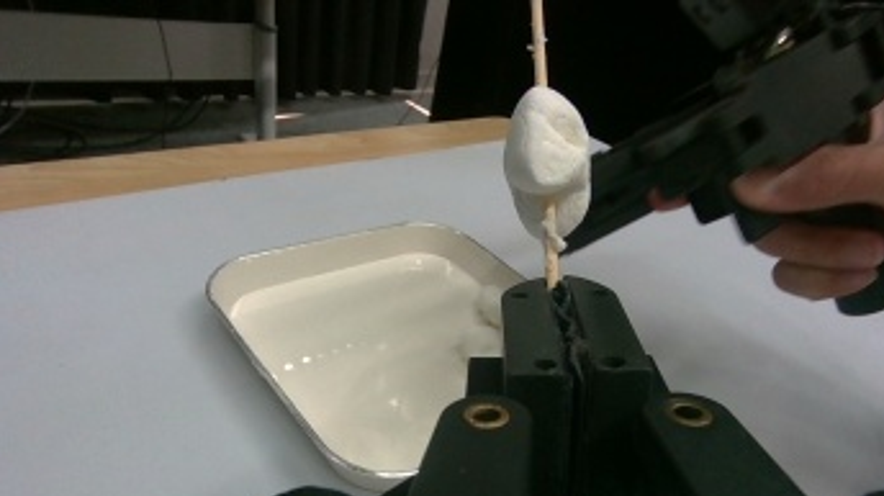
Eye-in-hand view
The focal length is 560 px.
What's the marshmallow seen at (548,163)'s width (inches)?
0.6 in.
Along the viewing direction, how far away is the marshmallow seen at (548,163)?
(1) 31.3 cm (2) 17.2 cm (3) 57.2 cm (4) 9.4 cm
(4)
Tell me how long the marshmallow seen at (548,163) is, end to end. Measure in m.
0.026 m.
